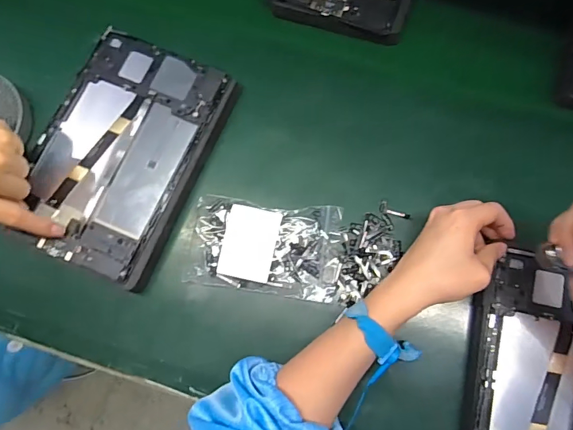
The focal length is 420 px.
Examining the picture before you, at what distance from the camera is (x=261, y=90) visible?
1.601ft

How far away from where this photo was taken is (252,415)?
13.11 inches

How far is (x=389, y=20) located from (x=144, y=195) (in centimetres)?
32.5

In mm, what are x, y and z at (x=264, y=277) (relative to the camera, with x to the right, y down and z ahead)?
(-20, 61, 420)

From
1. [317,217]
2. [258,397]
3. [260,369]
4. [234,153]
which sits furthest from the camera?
[234,153]

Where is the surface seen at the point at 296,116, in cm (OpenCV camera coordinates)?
(1.4, -11.1, 48.4)

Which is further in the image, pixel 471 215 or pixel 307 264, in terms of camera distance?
pixel 307 264

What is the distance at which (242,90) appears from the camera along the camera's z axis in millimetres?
485

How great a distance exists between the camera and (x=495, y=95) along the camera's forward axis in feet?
1.540

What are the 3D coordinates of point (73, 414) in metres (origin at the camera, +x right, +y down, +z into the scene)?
(-0.534, 0.507, 1.135)

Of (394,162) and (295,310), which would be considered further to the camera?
(394,162)

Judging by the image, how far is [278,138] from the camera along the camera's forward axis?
47.7 cm

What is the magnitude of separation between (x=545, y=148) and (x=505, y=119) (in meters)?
0.053

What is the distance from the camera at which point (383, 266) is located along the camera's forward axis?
42.2 cm

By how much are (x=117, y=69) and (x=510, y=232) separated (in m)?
0.440

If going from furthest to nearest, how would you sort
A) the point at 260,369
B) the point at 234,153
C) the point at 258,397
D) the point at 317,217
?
the point at 234,153 → the point at 317,217 → the point at 260,369 → the point at 258,397

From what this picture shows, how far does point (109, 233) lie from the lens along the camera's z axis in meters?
0.435

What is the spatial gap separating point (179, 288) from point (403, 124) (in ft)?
0.971

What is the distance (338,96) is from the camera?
0.488m

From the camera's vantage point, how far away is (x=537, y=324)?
0.374m

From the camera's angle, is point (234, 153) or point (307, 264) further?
point (234, 153)

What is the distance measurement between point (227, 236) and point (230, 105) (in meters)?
0.146

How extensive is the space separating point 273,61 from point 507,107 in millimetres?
271
